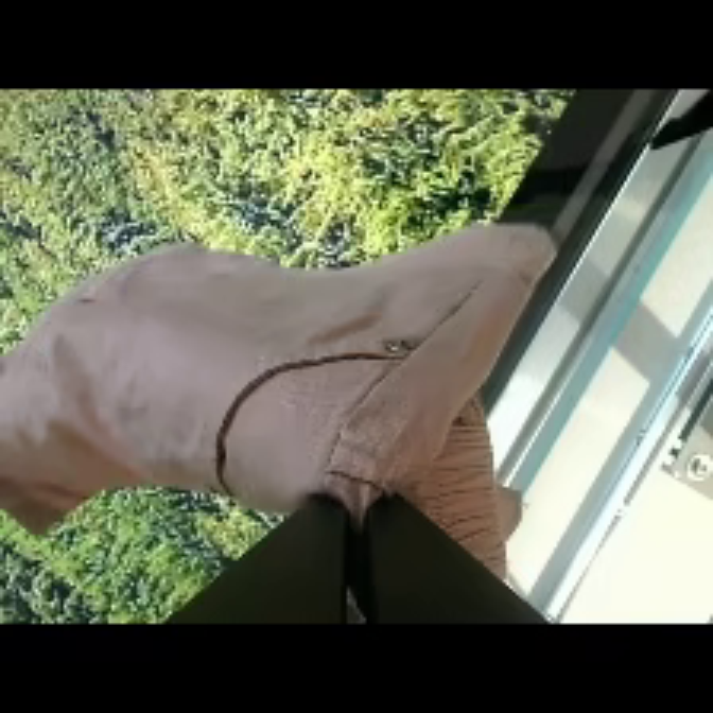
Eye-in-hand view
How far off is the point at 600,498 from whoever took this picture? 541 mm
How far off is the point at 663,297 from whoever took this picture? 547 mm
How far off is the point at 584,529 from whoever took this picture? 538 mm
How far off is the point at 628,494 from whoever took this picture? 538 mm
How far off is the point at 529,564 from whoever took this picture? 537 mm
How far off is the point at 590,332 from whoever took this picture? 550 mm
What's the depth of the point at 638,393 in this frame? 546 mm
